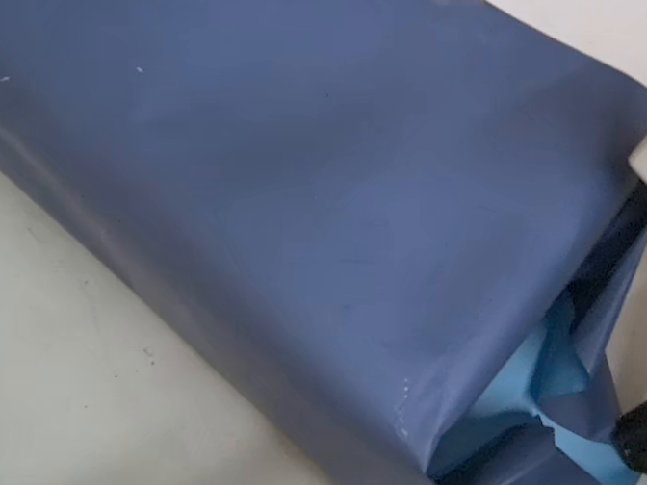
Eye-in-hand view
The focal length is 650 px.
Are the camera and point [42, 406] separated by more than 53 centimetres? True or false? False
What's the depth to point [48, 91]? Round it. Estimated at 19 centimetres.
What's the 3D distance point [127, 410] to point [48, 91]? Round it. ~10 centimetres
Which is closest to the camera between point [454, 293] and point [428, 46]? Closer: point [454, 293]
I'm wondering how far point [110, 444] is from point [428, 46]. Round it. My estimate is 16 centimetres.
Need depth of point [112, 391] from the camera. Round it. It's about 23 centimetres away.
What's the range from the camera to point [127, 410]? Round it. I'd estimate 23 centimetres.
